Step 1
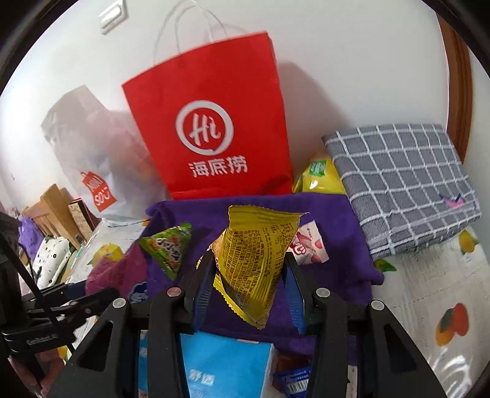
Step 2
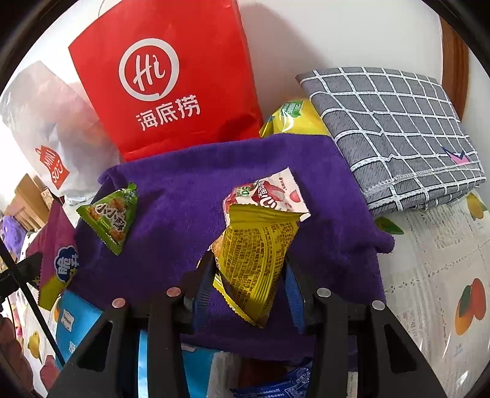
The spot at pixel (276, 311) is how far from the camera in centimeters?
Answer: 12.2 centimetres.
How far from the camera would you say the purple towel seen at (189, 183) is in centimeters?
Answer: 23.2 centimetres.
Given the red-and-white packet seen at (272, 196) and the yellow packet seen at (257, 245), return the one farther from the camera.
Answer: The red-and-white packet.
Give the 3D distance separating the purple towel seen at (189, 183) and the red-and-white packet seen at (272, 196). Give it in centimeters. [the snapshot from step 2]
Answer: 11.6 centimetres.
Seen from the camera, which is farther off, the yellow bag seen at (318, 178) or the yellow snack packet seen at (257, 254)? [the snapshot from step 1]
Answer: The yellow bag.
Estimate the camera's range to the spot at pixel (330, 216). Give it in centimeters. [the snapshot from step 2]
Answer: 15.3 centimetres.
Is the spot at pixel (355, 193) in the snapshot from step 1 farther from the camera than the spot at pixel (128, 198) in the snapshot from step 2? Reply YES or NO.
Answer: YES.
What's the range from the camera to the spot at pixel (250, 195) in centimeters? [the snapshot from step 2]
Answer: 18.2 centimetres.
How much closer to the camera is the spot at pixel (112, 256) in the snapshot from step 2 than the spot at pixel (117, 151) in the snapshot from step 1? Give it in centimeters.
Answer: 9.2 centimetres.
